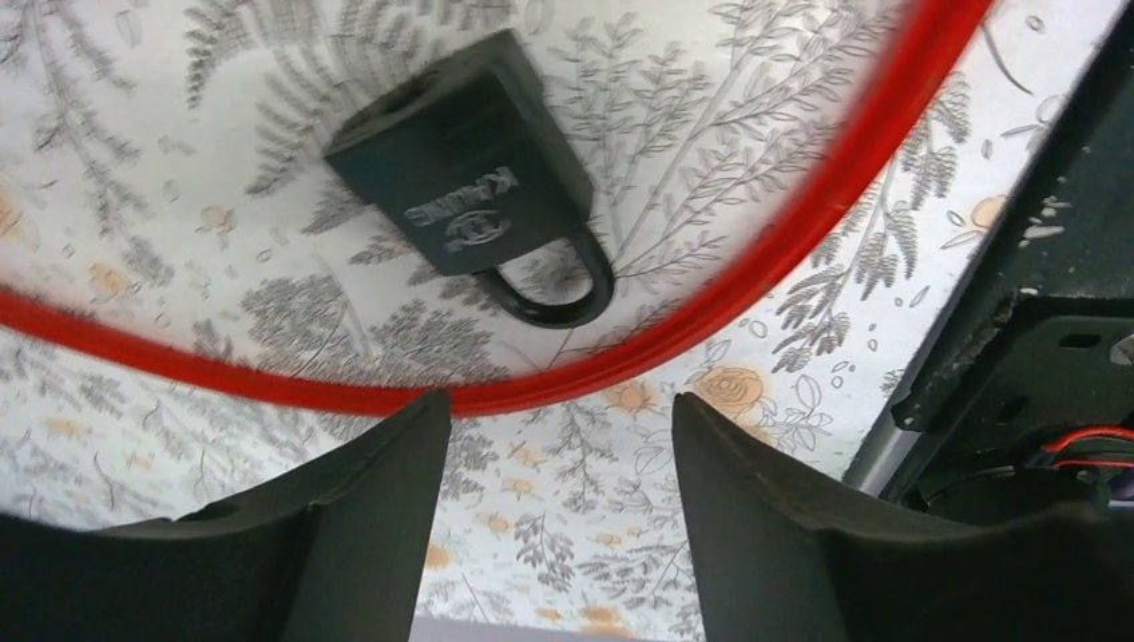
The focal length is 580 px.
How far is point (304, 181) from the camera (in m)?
0.177
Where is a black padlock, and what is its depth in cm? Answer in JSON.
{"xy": [451, 154], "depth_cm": 13.4}
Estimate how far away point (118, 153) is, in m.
0.177
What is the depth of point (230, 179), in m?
0.179
